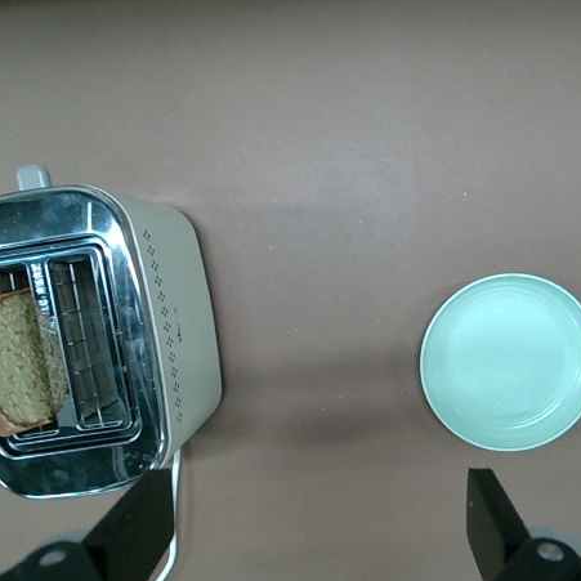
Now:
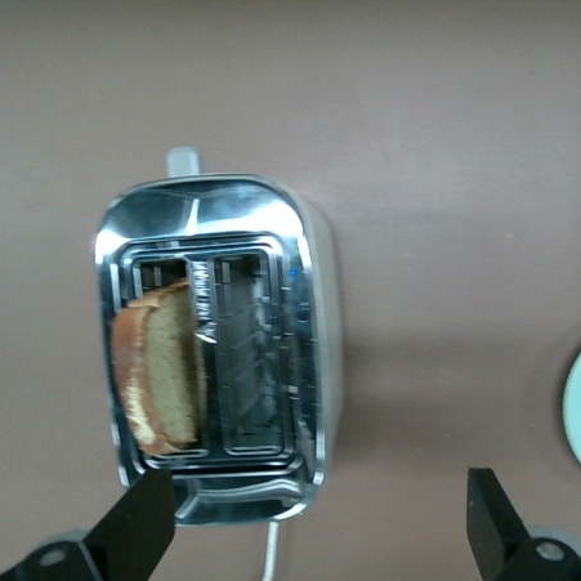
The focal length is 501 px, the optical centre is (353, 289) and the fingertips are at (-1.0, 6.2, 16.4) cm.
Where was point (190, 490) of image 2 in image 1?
[47, 465]
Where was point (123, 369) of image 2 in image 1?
out of view
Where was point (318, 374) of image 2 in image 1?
[149, 353]
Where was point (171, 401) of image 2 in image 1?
[18, 387]
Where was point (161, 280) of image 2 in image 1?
[14, 284]
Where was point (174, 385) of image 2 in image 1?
[21, 374]
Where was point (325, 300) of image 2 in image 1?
[168, 291]
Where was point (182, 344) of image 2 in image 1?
[31, 338]
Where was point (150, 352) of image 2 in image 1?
out of view
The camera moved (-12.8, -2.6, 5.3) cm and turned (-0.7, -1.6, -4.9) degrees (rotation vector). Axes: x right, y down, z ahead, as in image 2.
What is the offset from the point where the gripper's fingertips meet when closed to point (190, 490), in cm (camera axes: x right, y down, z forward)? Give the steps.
In image 1: (47, 465)
Lens distortion: small
Corrected for the turn = (47, 465) rotated by (0.7, 1.6, 4.9) degrees = (54, 430)
Disparity in x = 54 - 190 = -136 px
Pixels from centre = 54 - 353 = -299 px
Depth = (focal length * move right - pixels from centre * move ahead) / disparity = (501 * (-12.8) - (-299) * 5.3) / (-136) = (-6412.8 - (-1584.7)) / (-136) = -4828.1 / (-136) = 35.5 cm
Right of the camera ≈ -11.7 cm
Down from the camera ≈ 14.3 cm
Offset = (right, down, depth) - fingertips = (-11.7, 14.3, 35.5) - (-1.0, 6.2, 16.4) = (-10.7, 8.1, 19.1) cm
If I closed now, would that point be between the fingertips? no
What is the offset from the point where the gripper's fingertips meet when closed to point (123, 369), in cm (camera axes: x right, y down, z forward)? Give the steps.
In image 1: out of view, so can't triangulate
Estimated depth ≈ 29.3 cm
Right of the camera ≈ -13.6 cm
Down from the camera ≈ 4.7 cm
Offset = (right, down, depth) - fingertips = (-13.6, 4.7, 29.3) - (-1.0, 6.2, 16.4) = (-12.6, -1.5, 12.9) cm
If I closed now, would that point be between the fingertips? no
